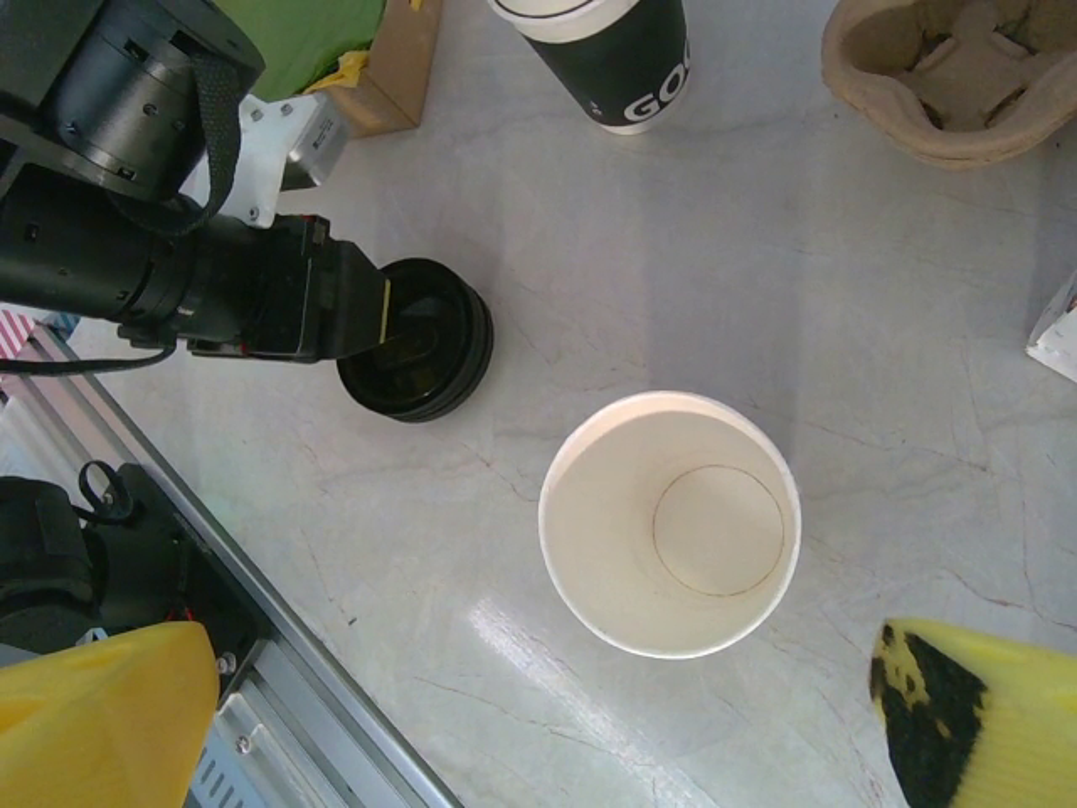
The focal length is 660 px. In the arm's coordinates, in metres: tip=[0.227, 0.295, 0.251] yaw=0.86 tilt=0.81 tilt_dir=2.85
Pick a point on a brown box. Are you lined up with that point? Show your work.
Brown box: at (387, 101)
Where the gripper would land if it went straight down: (741, 608)
Gap right in the image ≈ -0.189 m
Gap up in the image ≈ 0.312 m
Image right, in the arm's axes = (cos(yaw), sin(yaw)) = (cos(0.86), sin(0.86)) = (0.652, 0.758)
Image up, in the arm's axes = (-sin(yaw), cos(yaw)) = (-0.758, 0.652)
Move = gap right × image right + gap up × image up = -0.189 × (0.652, 0.758) + 0.312 × (-0.758, 0.652) = (-0.360, 0.060) m
Target = tip + move = (0.227, 0.295) + (-0.360, 0.060) = (-0.133, 0.355) m
Distance to move = √((-0.360)² + 0.060²) = 0.365 m
Lined up (within 0.02 m)? 0.365 ≥ 0.02, so no
